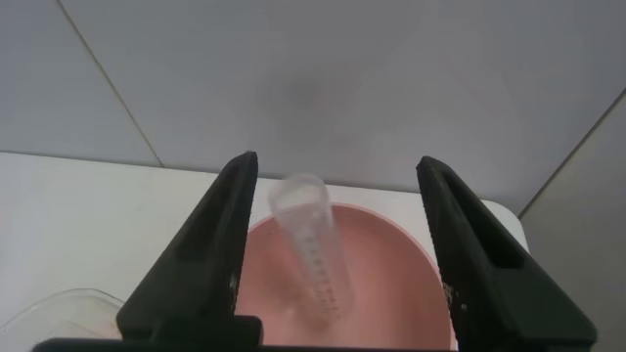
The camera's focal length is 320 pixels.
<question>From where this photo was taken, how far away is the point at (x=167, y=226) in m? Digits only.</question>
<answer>0.321</answer>
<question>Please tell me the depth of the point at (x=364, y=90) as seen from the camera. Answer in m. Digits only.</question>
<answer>0.248</answer>
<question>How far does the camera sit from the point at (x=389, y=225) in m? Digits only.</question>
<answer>0.225</answer>
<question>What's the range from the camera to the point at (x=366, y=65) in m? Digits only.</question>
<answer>0.232</answer>
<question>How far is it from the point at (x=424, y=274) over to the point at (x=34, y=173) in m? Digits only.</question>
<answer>0.447</answer>
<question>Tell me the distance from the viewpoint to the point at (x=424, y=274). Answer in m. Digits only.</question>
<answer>0.210</answer>
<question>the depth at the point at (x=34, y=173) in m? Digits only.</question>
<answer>0.379</answer>
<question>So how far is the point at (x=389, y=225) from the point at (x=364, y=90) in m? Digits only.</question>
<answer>0.106</answer>
